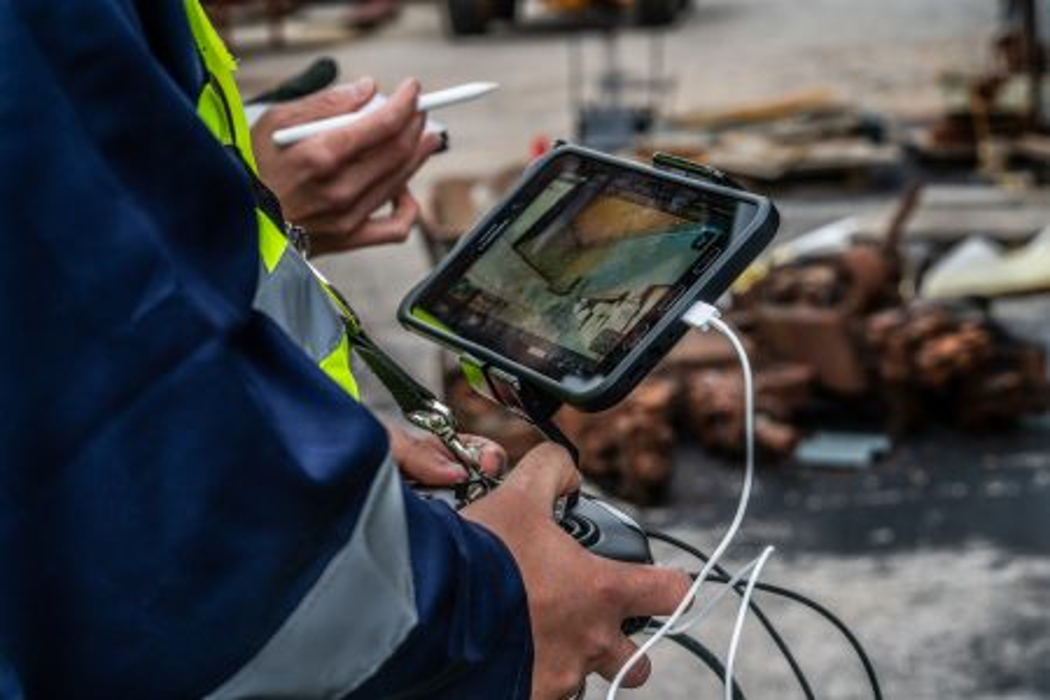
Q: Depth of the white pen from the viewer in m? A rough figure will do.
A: 1.9 meters
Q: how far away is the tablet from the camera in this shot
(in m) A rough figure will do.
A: 1.5 meters
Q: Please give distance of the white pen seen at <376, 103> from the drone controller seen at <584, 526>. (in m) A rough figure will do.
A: 0.6 meters
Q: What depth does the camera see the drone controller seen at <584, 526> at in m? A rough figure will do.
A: 1.4 meters
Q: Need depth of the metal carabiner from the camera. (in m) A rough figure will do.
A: 1.5 meters
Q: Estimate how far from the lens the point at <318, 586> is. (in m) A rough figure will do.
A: 1.3 meters
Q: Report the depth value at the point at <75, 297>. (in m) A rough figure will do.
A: 1.2 meters
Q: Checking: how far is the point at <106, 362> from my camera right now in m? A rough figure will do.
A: 1.2 meters
